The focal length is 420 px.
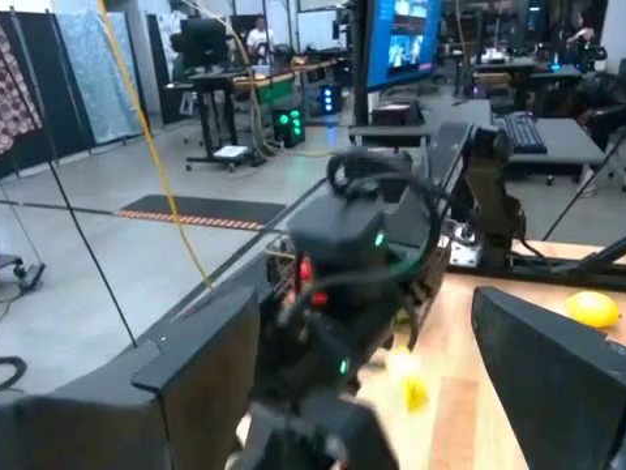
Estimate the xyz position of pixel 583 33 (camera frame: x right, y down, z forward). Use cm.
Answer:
(265.1, -197.5, 401.9)

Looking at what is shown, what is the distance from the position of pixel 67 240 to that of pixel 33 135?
9.098ft

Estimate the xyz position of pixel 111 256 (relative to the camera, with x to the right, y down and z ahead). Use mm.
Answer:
(-1404, 151, 2993)

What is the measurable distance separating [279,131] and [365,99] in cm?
420.1

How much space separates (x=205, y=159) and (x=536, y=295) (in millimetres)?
4603

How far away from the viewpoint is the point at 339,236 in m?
0.268

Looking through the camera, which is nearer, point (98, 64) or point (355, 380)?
point (355, 380)

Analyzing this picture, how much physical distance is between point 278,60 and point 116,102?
248.3cm

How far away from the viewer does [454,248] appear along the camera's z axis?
2.846 ft

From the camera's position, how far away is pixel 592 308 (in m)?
0.626

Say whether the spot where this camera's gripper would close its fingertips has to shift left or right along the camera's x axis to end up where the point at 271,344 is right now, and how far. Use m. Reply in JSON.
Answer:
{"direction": "left", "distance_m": 0.040}

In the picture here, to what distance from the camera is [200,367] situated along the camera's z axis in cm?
7.0

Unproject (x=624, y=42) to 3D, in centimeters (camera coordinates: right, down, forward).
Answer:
(325.1, -201.1, 426.7)

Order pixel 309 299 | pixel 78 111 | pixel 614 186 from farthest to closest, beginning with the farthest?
pixel 78 111 → pixel 614 186 → pixel 309 299

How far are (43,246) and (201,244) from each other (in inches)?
49.08

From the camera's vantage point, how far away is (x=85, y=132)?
5.882 meters

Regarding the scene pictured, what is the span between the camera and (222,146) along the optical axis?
530.2 centimetres

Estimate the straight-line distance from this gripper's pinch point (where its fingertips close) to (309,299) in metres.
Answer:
0.173

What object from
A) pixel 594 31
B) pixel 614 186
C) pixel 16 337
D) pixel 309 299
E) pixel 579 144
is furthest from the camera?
pixel 594 31

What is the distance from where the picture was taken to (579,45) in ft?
13.128

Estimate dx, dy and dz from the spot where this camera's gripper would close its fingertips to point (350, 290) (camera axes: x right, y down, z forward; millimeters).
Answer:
(11, 18, 182)

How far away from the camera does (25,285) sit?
2648 mm

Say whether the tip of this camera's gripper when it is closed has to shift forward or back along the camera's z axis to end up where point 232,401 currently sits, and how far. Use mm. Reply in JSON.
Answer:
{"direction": "back", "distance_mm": 23}

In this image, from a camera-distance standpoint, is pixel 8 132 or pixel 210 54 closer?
pixel 210 54

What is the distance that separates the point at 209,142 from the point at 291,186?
1460 millimetres

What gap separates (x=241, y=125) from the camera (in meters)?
5.451
